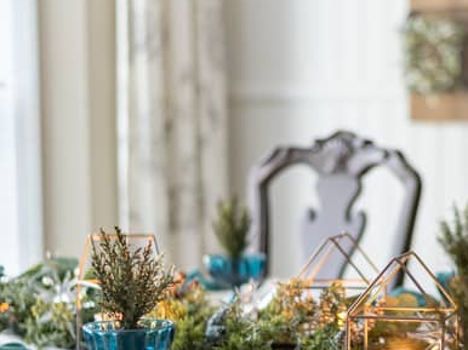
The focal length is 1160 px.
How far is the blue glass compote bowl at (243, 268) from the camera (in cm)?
219.3
